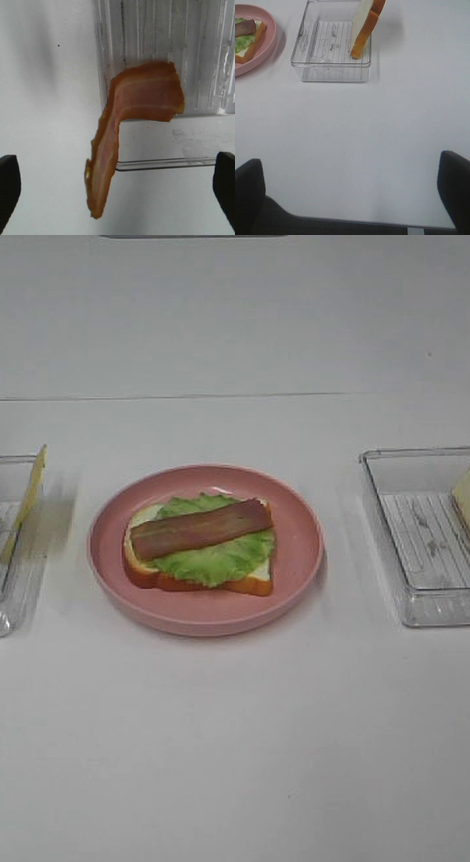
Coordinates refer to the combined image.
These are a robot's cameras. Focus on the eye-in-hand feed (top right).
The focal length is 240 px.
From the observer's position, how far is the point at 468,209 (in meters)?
0.098

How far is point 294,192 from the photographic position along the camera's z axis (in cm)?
32.2

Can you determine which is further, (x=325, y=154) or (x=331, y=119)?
(x=331, y=119)

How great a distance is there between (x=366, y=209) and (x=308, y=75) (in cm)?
23.0

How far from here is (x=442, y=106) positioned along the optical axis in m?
0.386

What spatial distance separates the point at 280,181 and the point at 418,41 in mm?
350

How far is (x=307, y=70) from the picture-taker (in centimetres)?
39.9

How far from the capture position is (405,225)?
298mm

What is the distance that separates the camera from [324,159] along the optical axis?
13.60 inches

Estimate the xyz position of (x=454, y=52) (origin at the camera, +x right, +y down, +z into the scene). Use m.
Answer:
(0.185, -0.118, 0.450)

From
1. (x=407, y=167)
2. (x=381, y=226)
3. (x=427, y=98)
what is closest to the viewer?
(x=381, y=226)

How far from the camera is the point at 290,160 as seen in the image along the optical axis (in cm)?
34.6

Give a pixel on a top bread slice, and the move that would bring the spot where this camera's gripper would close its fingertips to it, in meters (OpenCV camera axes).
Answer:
[363,29], offset (0.021, -0.171, 0.276)

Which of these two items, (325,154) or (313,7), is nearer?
(325,154)

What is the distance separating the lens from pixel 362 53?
0.447 metres

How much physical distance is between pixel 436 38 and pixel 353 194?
0.336 m

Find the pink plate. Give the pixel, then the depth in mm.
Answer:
(271, 44), 445 mm

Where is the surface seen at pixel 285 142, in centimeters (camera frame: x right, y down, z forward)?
(-9.9, 3.7, 36.2)

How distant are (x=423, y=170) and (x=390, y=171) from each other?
43mm
